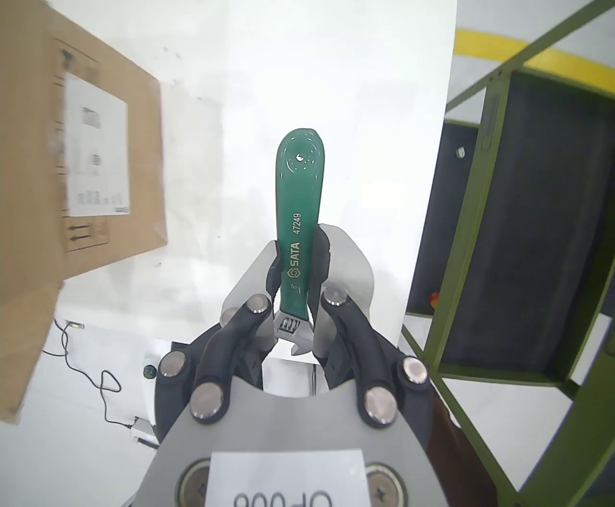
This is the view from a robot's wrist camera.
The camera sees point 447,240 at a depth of 747 millimeters.
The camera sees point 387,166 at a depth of 299 millimeters.
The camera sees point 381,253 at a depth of 323 millimeters.
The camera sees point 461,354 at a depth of 548 millimeters.
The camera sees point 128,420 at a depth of 1222 millimeters.
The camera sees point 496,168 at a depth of 456 millimeters.
